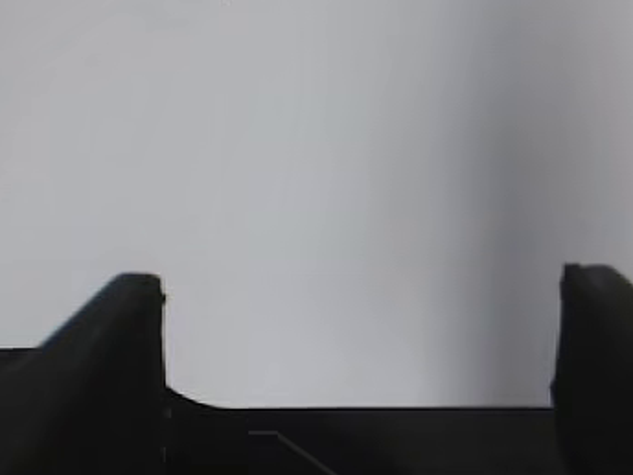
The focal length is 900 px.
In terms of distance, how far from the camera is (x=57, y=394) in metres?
0.091

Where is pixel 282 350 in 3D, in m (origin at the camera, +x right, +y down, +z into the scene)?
(-0.014, 0.047, 0.384)

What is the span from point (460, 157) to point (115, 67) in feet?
0.514

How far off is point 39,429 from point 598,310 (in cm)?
6.1

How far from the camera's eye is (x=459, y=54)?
37.4 cm

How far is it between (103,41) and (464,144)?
165mm

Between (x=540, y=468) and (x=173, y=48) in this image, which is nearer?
(x=173, y=48)

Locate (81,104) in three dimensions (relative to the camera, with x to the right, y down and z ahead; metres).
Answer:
(-0.103, -0.059, 0.401)

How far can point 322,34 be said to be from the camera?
1.260 feet

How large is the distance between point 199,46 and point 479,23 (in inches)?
4.80

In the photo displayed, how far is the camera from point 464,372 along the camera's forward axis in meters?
0.372

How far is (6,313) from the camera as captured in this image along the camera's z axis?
40.3cm

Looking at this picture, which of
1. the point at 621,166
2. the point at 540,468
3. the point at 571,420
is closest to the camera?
the point at 571,420

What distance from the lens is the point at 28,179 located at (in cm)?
40.3

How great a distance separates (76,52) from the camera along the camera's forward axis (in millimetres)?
402

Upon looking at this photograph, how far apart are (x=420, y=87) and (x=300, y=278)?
3.75 inches

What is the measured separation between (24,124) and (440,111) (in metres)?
0.183

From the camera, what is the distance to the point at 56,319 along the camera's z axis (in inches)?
15.72

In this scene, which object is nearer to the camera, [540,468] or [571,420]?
[571,420]

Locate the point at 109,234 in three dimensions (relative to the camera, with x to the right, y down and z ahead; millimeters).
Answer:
(-89, -2, 397)

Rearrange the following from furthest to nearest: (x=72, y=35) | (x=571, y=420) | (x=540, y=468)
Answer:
(x=540, y=468) > (x=72, y=35) > (x=571, y=420)

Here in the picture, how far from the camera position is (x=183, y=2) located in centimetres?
39.4

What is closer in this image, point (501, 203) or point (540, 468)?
point (501, 203)
